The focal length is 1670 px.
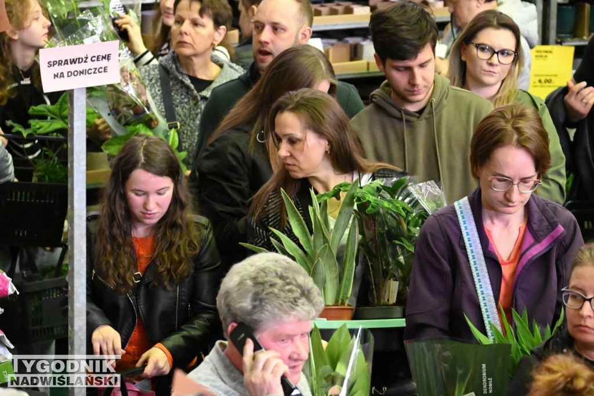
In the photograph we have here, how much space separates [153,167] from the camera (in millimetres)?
5691

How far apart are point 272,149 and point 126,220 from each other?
32.0 inches

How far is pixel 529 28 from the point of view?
9.21 m

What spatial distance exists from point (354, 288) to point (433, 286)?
0.49 meters

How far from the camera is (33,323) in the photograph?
681 centimetres

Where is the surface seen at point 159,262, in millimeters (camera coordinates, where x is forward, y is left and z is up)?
(5609, 461, -217)

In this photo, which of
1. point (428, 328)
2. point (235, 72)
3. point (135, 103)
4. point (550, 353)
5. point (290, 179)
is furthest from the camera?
point (235, 72)

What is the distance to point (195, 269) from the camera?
228 inches

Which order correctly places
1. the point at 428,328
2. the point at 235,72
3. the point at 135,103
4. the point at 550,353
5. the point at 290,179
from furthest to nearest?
the point at 235,72 → the point at 135,103 → the point at 290,179 → the point at 428,328 → the point at 550,353

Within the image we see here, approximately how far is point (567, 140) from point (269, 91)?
85.1 inches

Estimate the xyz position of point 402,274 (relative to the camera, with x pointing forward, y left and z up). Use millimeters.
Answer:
(5141, -324, -237)

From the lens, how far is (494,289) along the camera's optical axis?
186 inches

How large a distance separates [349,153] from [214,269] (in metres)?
0.64

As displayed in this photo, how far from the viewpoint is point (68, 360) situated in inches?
189

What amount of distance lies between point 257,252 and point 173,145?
1.83 metres

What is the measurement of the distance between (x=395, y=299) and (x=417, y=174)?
1236 millimetres

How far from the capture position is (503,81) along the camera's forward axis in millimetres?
6980

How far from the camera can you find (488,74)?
685 centimetres

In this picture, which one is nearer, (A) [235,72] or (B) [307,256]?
(B) [307,256]

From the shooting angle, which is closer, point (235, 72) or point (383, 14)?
point (383, 14)

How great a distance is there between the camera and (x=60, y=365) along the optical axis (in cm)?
600

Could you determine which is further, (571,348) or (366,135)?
(366,135)

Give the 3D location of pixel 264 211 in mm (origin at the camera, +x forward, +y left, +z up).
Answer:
(5566, 109, -44)
